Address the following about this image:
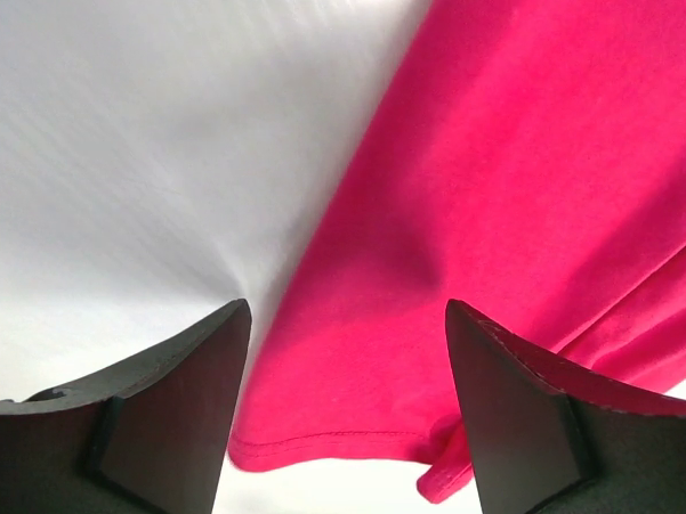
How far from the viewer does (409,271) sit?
15.4 cm

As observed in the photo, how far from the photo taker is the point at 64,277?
142 mm

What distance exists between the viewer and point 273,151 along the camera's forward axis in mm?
120

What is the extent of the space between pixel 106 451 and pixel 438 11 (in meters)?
0.106

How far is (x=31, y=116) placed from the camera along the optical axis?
0.354 ft

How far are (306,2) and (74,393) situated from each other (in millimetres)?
89

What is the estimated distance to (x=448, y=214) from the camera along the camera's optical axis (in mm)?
139

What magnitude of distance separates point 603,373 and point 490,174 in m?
0.121

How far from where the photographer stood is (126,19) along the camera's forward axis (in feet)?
0.315

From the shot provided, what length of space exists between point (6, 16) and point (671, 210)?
187 mm

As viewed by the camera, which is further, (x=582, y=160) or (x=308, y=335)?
(x=308, y=335)

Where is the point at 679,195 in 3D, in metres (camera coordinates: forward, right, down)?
(0.140, 0.108, -0.020)

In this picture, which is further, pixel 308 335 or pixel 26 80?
pixel 308 335

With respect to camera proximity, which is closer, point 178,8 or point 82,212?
point 178,8

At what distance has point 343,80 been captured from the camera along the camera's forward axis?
109 mm

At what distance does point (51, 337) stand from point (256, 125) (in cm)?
11.3

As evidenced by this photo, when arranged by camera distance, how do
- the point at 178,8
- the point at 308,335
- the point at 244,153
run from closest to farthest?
1. the point at 178,8
2. the point at 244,153
3. the point at 308,335

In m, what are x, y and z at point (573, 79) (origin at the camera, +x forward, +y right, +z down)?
(0.113, 0.059, -0.046)

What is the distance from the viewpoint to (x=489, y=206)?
0.455 feet

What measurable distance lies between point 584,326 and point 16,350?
214 millimetres

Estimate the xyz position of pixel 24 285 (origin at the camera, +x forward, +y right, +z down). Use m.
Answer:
(0.143, -0.101, 0.009)

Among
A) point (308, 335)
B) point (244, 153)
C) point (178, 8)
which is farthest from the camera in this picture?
point (308, 335)

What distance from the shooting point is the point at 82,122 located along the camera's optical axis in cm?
11.0
